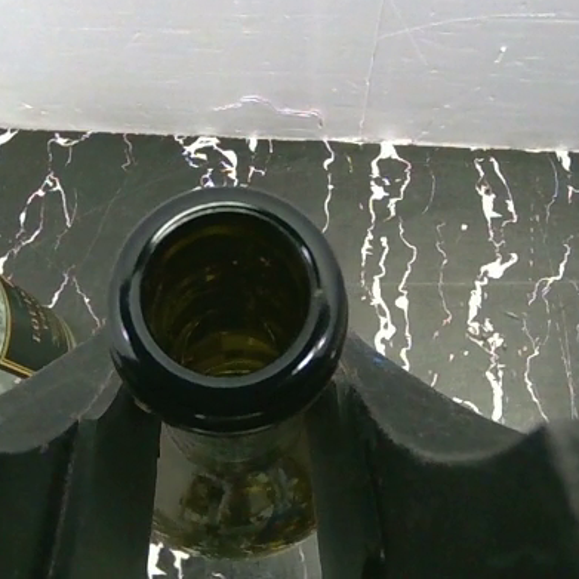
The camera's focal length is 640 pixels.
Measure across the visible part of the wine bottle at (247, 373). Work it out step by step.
Physical span ~ 2.9 cm
Opposite edges: (119, 373), (332, 373)
Apparent span = 332 - 119 = 213 px
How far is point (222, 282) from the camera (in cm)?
11.0
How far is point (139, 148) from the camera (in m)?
0.414
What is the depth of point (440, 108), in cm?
36.3
